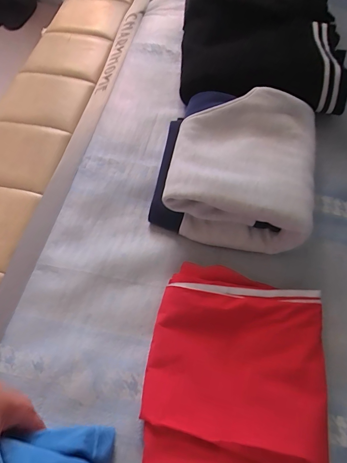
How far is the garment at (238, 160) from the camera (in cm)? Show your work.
Edges: (256, 87), (256, 252)
Real size ≈ 28.0 cm
Size in pixels = 252 - 87 = 165 px
Focal length ≈ 300 px
Distance = focal length · real size / size in pixels = 300 · 28.0 / 165 = 50.9 cm
